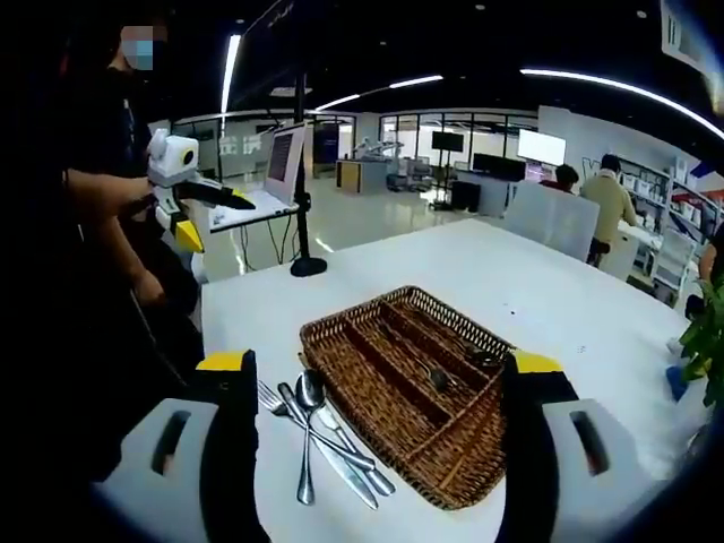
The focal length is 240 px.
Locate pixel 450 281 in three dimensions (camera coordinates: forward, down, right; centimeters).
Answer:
(60.1, 7.7, 19.9)

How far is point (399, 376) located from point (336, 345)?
0.135m

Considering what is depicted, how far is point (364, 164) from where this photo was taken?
5021 mm

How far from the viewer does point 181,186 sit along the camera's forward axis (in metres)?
0.272

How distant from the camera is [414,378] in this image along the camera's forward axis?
1.070ft

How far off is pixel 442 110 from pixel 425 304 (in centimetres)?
607.0

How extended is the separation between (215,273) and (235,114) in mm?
5295

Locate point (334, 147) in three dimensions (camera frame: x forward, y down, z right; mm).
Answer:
(6008, -2826, -1095)

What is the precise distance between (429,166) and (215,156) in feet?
19.035

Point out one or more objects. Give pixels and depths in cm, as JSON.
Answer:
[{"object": "stand", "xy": [302, 221], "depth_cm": 84.5}]

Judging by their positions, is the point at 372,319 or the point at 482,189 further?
the point at 482,189

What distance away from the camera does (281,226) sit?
3.421 meters

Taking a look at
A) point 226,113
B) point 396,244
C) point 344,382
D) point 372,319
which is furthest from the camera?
point 226,113

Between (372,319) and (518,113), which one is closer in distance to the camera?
(372,319)

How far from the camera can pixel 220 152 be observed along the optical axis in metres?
5.041

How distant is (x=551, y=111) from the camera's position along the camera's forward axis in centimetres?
329.6

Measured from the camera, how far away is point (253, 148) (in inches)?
216.77

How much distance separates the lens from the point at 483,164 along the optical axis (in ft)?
14.104
